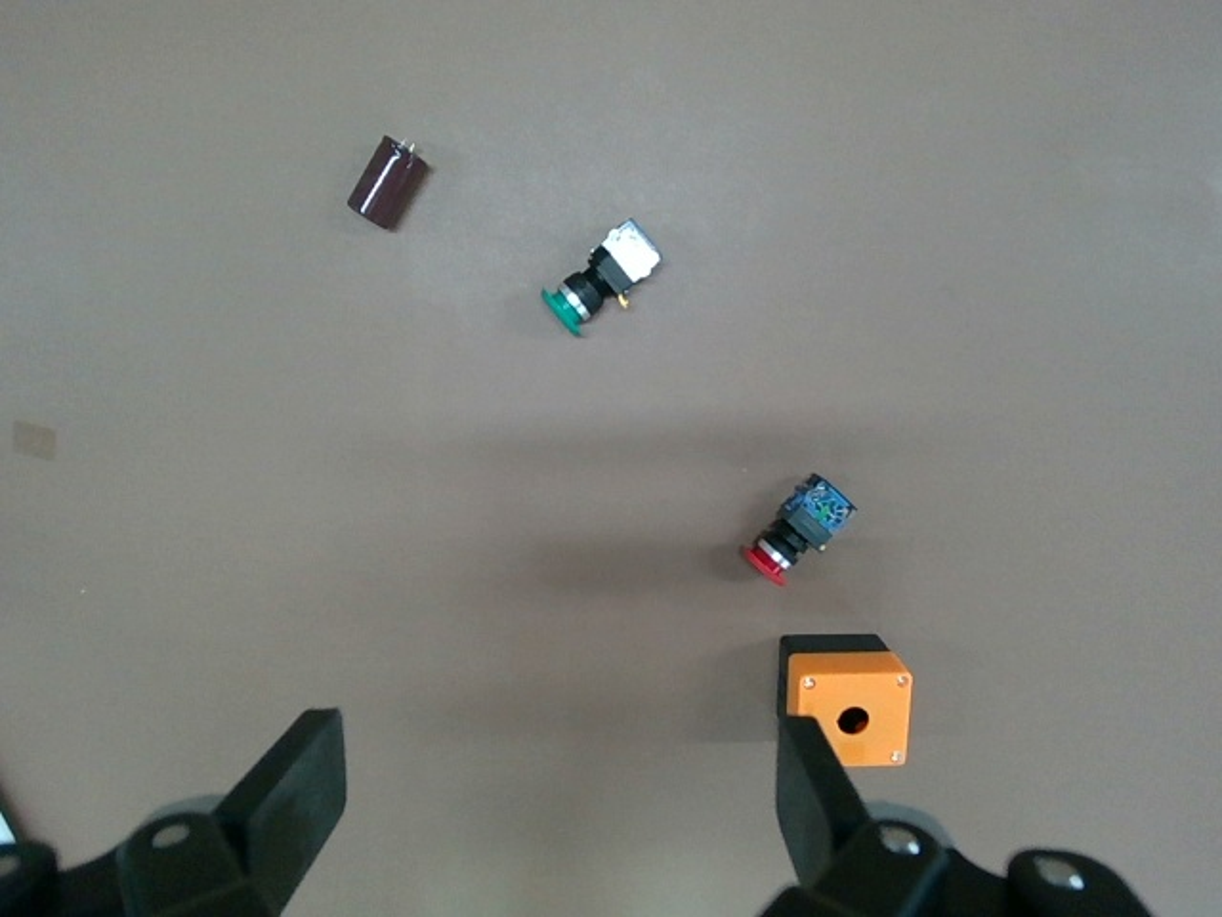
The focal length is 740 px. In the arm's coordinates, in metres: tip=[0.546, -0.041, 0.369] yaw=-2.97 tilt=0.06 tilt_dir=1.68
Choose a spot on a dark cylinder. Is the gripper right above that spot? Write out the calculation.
Dark cylinder: pixel (392, 176)
Going straight down, the gripper lands at: (597, 454)
Error right in the picture ≈ -0.127 m
Error up in the picture ≈ 0.185 m
Picture right, in the arm's axes = (cos(yaw), sin(yaw)) = (cos(-2.97), sin(-2.97)) = (-0.985, -0.171)
Picture up, in the arm's axes = (-sin(yaw), cos(yaw)) = (0.171, -0.985)
Move = error right × picture right + error up × picture up = -0.127 × (-0.985, -0.171) + 0.185 × (0.171, -0.985) = (0.157, -0.161) m
New position = tip + move = (0.546, -0.041) + (0.157, -0.161) = (0.703, -0.202) m
Length of the move = √(0.157² + (-0.161)²) = 0.225 m
Lined up (within 0.02 m)? 0.225 ≥ 0.02, so no
